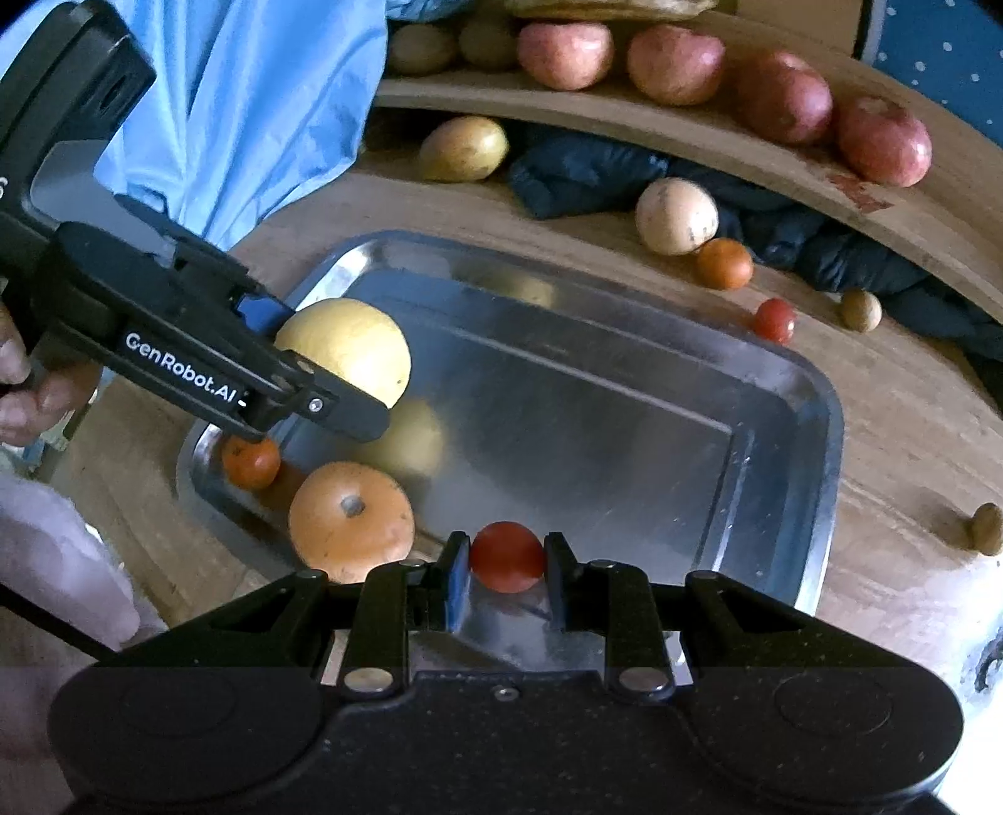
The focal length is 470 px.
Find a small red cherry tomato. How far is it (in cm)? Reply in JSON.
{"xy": [506, 555], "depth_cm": 13.6}
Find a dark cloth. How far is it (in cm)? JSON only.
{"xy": [583, 176], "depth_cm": 26.7}
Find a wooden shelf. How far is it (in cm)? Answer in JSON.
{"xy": [690, 126], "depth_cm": 22.4}
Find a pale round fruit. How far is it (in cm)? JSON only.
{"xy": [676, 215], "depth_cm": 22.2}
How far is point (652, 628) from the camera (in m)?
0.070
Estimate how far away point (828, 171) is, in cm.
20.0
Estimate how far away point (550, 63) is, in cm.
22.7
